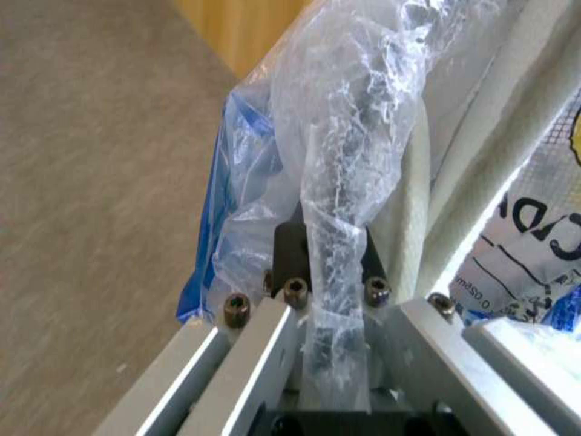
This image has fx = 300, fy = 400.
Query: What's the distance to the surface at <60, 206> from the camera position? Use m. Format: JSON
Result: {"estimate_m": 0.370}
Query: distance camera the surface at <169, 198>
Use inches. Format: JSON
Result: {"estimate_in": 16.5}
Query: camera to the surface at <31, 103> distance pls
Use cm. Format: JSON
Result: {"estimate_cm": 42.2}
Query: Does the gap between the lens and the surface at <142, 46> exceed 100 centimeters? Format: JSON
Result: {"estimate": false}
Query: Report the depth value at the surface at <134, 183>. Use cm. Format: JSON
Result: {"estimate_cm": 41.3}
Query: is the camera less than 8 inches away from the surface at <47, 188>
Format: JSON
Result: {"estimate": false}
